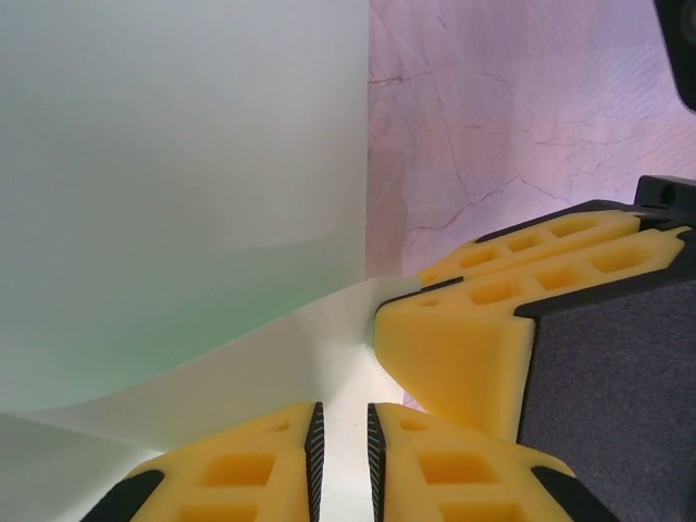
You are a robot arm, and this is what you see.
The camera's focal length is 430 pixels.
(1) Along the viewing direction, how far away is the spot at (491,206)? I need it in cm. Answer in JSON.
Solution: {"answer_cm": 16.5}
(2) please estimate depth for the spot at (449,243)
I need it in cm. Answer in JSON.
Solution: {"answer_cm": 15.2}
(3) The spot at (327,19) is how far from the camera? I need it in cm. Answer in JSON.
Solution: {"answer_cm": 9.5}
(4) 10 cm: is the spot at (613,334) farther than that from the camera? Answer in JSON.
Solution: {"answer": false}
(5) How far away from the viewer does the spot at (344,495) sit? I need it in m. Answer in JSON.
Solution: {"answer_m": 0.145}
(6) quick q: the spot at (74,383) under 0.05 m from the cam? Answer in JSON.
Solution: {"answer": false}
